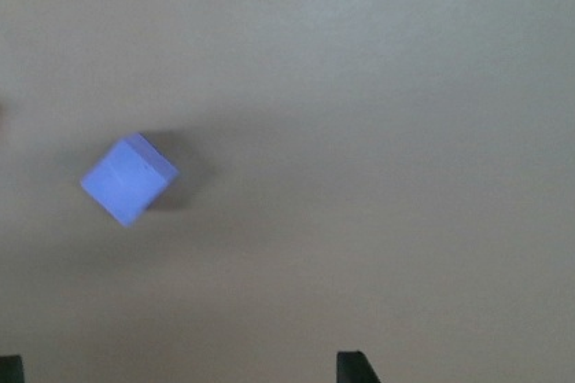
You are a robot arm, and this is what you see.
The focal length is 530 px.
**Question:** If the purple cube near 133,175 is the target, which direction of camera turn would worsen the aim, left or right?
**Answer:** right

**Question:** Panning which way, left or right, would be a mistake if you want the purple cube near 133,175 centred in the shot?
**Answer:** right

